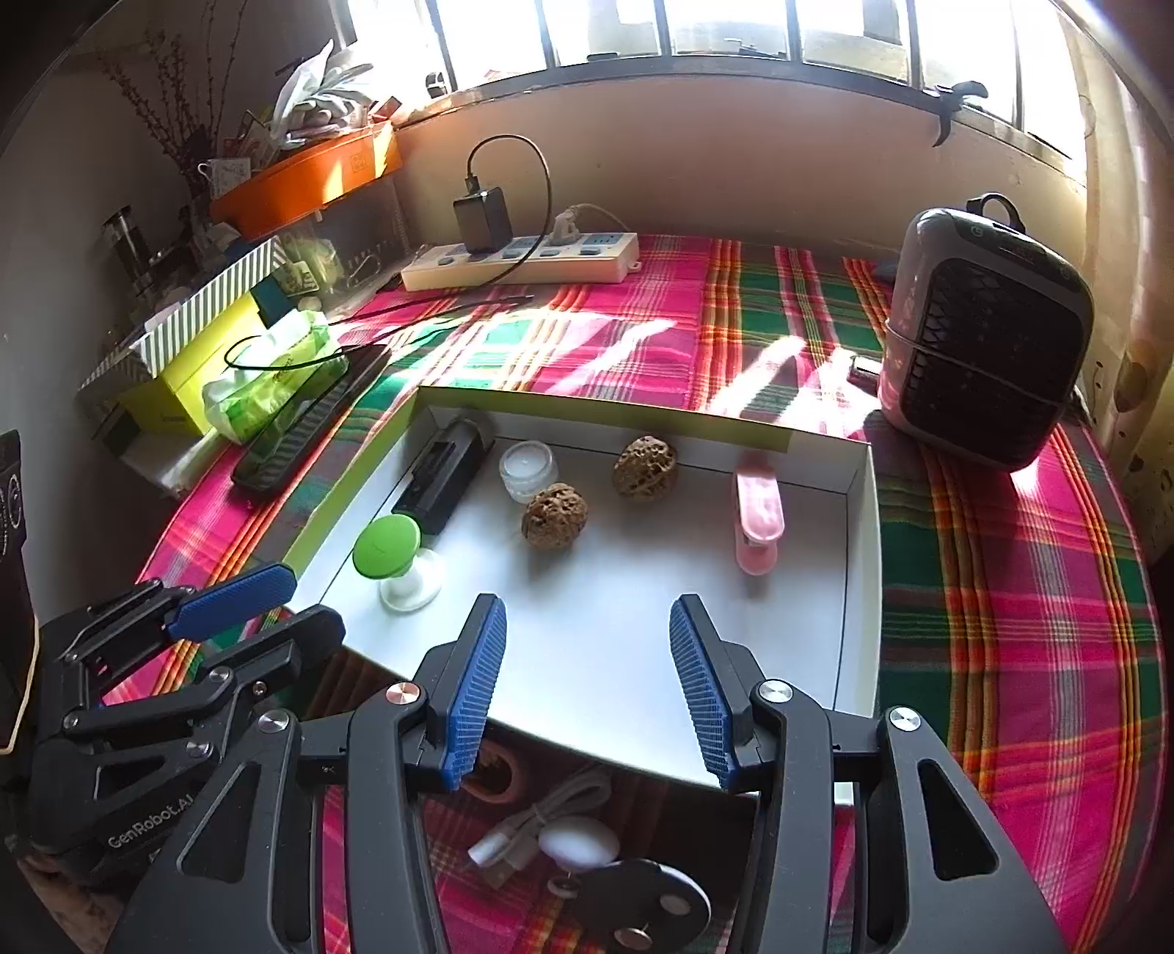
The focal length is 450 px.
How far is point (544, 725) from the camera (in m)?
0.152
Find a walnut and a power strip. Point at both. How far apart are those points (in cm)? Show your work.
Walnut: at (556, 514), depth ~ 18.5 cm
Power strip: at (596, 256), depth ~ 35.7 cm
Difference in the image plane ~ 21.7 cm
Depth difference = 35.7 - 18.5 = 17.2 cm
Total distance = sqrt(difference in the image plane**2 + depth difference**2) = sqrt(21.7**2 + 17.2**2) = 27.7 cm
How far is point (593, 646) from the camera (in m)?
0.169
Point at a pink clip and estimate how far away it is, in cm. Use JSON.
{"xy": [756, 485], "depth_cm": 17.8}
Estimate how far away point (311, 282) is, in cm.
45.9
